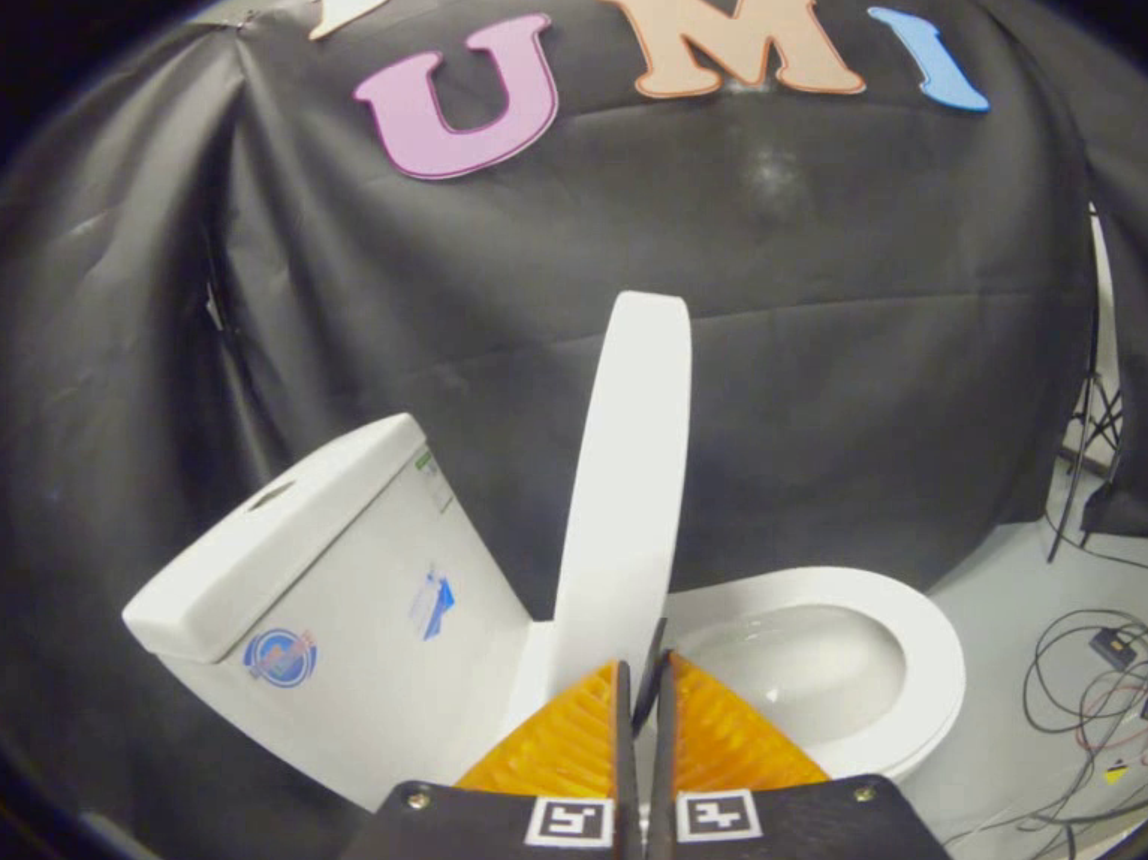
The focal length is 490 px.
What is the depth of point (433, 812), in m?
0.060
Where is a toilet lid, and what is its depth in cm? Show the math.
Pixel: (624, 504)
Edges: (573, 487), (680, 503)
Size in pixels = sqrt((680 - 573)**2 + (503 - 487)**2) = 108 px
Physical size ~ 3.0 cm
Depth = focal length * physical size / size in pixels = 490 * 3.0 / 108 = 13.6 cm
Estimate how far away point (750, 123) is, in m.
0.511
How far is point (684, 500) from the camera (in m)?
0.795
